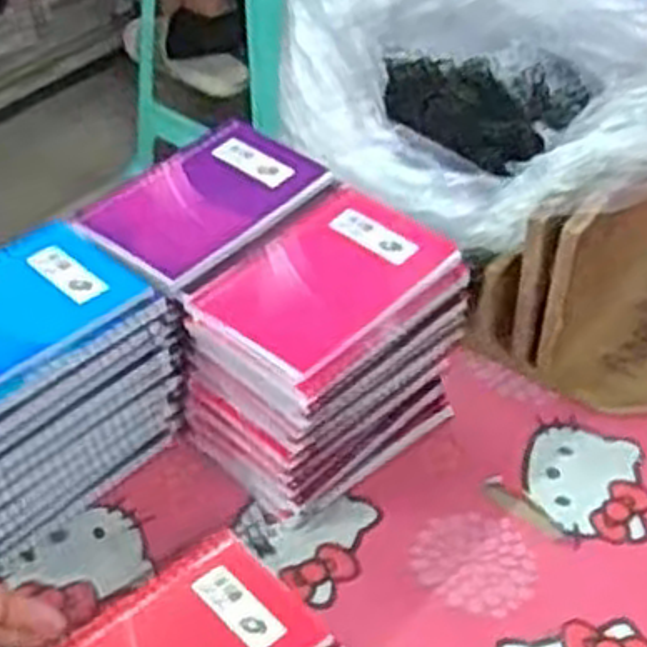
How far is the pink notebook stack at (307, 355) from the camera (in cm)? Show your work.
Edges: (196, 445), (461, 252)
Real size ~ 18.7 cm
Size in pixels = sqrt((461 - 196)**2 + (445 - 252)**2) = 328 px
Focal length ~ 1200 px
Depth = focal length * real size / size in pixels = 1200 * 18.7 / 328 = 68.4 cm
